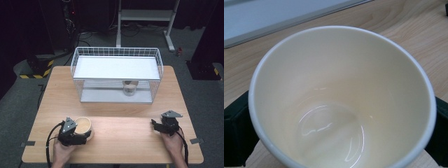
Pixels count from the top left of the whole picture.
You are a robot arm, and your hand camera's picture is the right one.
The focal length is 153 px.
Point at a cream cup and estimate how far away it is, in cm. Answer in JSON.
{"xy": [341, 94], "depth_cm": 12.5}
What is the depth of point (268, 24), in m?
0.226
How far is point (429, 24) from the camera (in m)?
0.274
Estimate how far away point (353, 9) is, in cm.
29.0
